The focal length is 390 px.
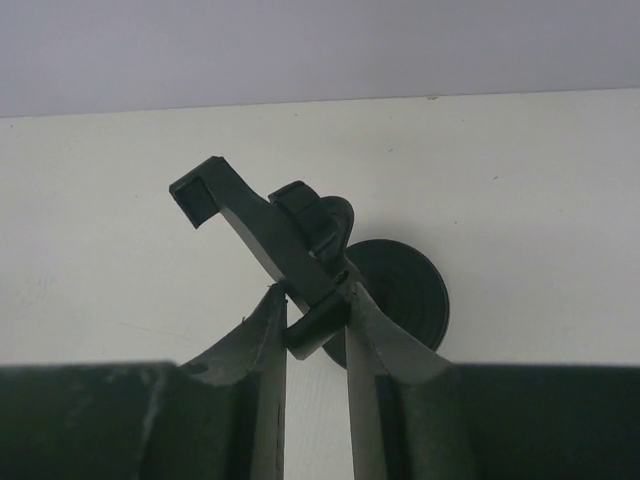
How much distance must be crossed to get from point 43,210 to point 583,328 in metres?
0.592

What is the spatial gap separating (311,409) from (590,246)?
250 millimetres

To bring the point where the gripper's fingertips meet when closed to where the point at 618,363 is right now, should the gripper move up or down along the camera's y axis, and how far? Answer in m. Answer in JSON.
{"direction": "down", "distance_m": 0.063}

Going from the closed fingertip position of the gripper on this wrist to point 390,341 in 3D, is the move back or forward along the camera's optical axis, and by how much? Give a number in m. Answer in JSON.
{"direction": "back", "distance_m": 0.061}

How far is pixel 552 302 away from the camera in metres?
0.285

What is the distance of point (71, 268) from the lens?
0.449 meters

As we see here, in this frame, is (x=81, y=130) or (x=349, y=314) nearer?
(x=349, y=314)

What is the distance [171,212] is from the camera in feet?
1.388

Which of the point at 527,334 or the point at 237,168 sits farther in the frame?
the point at 237,168

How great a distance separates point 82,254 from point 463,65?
0.445m

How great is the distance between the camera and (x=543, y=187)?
308mm

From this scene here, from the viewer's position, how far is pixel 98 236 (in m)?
0.449

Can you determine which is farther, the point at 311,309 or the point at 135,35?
the point at 135,35

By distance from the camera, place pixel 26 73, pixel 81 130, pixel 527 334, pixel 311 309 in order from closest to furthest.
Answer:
1. pixel 311 309
2. pixel 527 334
3. pixel 26 73
4. pixel 81 130

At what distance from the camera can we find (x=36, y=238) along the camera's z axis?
48.3 cm

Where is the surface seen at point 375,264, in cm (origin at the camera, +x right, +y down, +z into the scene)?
(4.4, 1.6, 31.8)

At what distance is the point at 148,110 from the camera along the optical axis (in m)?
0.480

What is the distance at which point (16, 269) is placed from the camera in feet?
1.572

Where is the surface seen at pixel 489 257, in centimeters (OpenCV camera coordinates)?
(13.3, 1.0, 30.8)

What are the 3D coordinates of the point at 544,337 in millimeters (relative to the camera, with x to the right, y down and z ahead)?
(162, 67, 281)

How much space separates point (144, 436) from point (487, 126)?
1.185 feet

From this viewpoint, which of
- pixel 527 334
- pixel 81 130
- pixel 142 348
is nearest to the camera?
pixel 527 334

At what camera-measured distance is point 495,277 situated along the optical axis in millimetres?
302

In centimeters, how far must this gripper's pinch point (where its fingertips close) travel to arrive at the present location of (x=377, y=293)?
16.8

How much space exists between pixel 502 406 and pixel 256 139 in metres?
0.410

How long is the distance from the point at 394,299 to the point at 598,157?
194mm

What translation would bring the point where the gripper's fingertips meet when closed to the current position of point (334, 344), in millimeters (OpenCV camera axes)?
(12, 64, 171)
